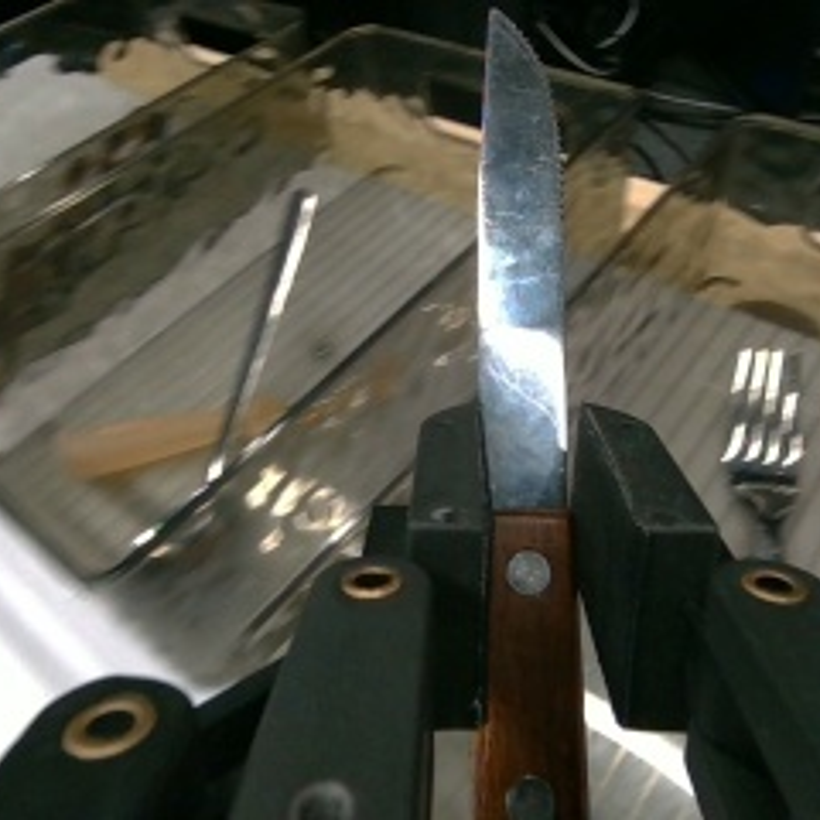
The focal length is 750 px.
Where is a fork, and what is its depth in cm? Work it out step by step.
Location: (763, 452)
Endpoints: (727, 447), (801, 457)
Span in pixels = √((801 - 727)² + (457 - 447)²) = 75 px
Actual span ≈ 2.5 cm
Depth = focal length · actual span / span in pixels = 750 · 2.5 / 75 = 25.0 cm
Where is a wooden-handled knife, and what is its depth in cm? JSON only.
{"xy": [531, 732], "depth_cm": 7.8}
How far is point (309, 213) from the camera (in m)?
0.38
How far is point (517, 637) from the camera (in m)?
0.08
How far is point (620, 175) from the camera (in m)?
0.31
